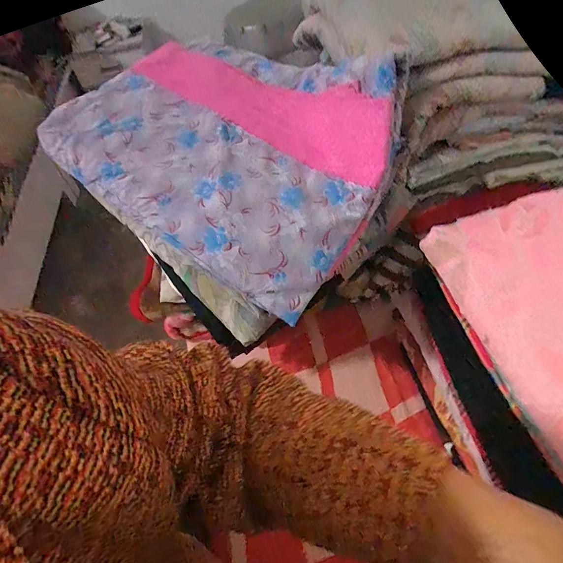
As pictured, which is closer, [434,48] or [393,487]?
[393,487]

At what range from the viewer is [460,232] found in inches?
20.87

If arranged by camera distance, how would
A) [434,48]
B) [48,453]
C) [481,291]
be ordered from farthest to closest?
1. [434,48]
2. [481,291]
3. [48,453]

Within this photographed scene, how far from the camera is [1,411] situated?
14.2 centimetres

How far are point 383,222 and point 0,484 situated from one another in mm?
590

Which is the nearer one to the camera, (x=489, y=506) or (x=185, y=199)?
(x=489, y=506)

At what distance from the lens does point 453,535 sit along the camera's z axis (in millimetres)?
186

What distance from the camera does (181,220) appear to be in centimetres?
53.0

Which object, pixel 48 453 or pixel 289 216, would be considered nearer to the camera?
pixel 48 453

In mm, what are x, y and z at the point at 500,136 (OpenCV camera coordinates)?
(373, -248, 642)

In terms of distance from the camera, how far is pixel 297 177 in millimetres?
547

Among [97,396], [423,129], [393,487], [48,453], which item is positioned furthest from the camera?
[423,129]

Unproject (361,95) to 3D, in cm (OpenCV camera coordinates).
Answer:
(11.5, -26.6, 54.0)

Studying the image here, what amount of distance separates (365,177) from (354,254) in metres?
0.14

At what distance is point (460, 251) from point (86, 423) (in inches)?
19.21

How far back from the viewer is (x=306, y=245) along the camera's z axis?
51.6cm

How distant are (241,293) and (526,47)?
0.54m

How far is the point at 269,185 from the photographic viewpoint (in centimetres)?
55.4

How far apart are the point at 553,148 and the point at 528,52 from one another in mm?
232

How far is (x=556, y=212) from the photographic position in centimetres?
52.5

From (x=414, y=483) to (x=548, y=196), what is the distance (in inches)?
20.64

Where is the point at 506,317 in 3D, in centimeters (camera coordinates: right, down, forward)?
(27.2, 4.3, 45.5)

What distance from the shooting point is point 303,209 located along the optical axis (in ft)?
1.74
